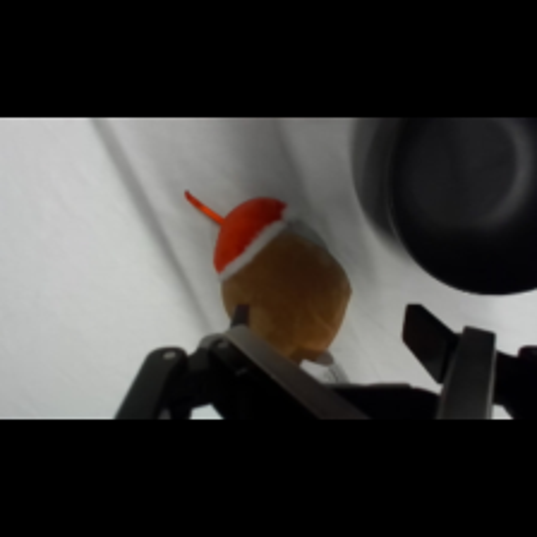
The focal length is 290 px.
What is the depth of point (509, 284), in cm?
21.8
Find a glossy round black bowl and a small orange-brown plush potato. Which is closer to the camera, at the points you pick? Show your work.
Glossy round black bowl: at (463, 190), depth ≈ 25.1 cm
Small orange-brown plush potato: at (298, 296), depth ≈ 20.0 cm
Comparison: 20.0 < 25.1
Answer: small orange-brown plush potato
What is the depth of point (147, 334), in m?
0.297
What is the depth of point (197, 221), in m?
0.265
